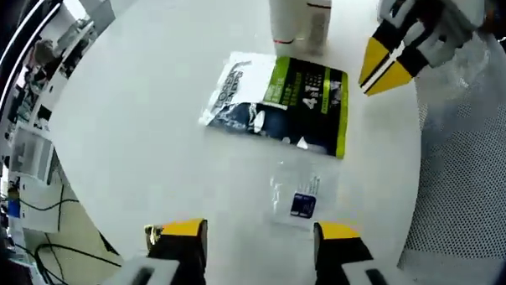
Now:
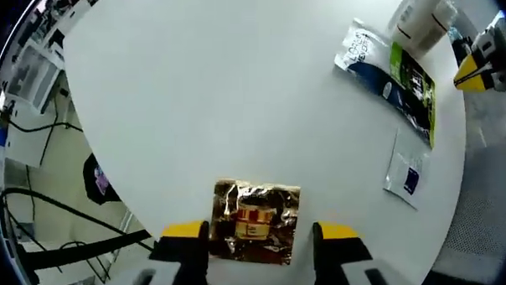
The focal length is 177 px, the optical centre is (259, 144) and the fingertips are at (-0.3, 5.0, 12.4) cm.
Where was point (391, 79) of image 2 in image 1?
[265, 106]
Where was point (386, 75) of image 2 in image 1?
[258, 104]
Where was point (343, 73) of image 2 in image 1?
[212, 126]
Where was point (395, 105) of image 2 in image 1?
[271, 134]
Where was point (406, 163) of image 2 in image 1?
[292, 191]
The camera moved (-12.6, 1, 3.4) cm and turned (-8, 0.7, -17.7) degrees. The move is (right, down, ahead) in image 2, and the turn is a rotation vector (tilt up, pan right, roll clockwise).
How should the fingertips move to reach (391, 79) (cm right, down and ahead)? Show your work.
In image 1: (265, 106)
Lens distortion: too large to triangulate
Depth by eye ~ 14.6 cm
Right of the camera ~ 14.7 cm
Down from the camera ~ -7.3 cm
From the fingertips = (right, down, depth) - fingertips = (14.7, -7.3, 14.6) - (-0.3, 5.0, 12.4) = (15.0, -12.3, 2.2) cm
Between the fingers? no
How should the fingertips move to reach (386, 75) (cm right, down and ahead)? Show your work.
In image 1: (258, 104)
Lens distortion: too large to triangulate
Depth by eye ~ 14.7 cm
Right of the camera ~ 14.1 cm
Down from the camera ~ -7.7 cm
From the fingertips = (right, down, depth) - fingertips = (14.1, -7.7, 14.7) - (-0.3, 5.0, 12.4) = (14.4, -12.7, 2.3) cm
Between the fingers? no
